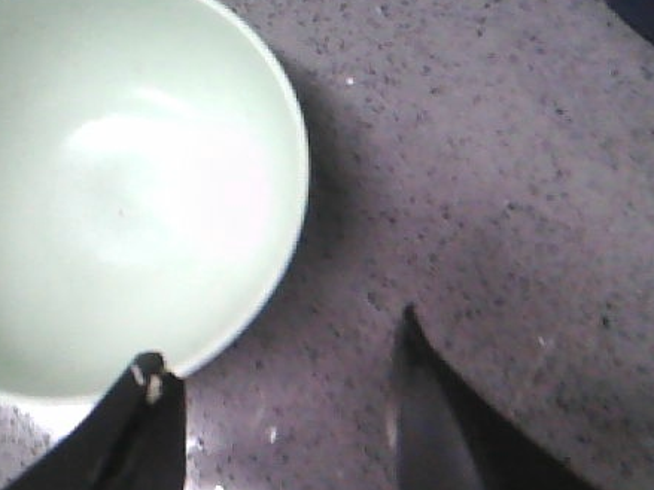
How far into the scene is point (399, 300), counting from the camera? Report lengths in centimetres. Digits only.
25.4
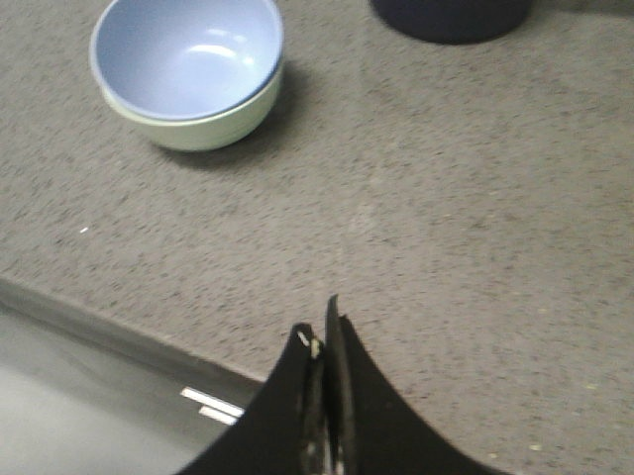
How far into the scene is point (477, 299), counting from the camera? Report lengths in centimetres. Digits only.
30.3
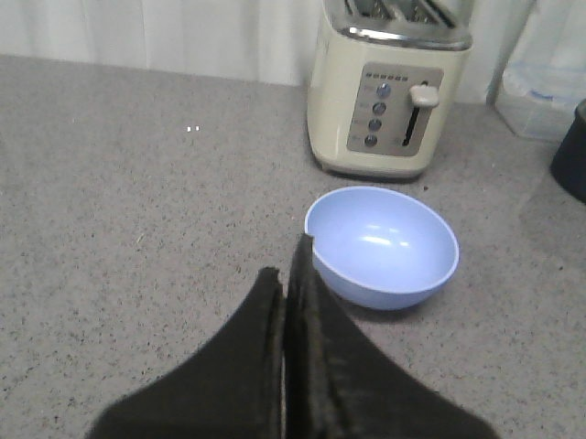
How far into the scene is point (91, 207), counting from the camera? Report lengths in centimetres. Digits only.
46.2
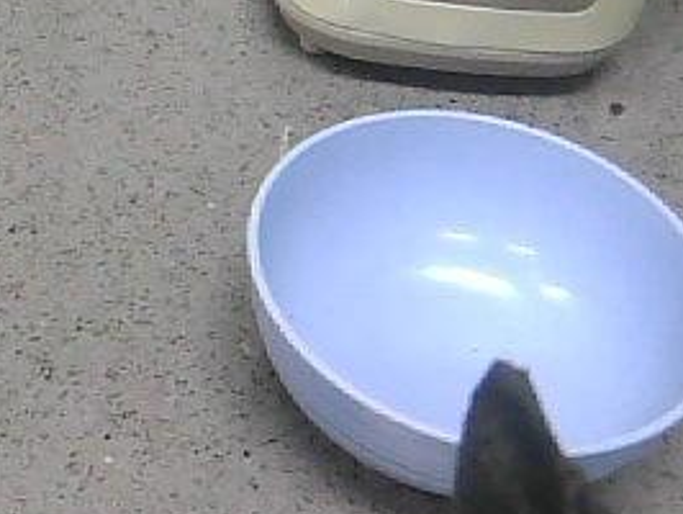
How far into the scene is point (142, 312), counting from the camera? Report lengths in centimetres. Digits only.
39.9
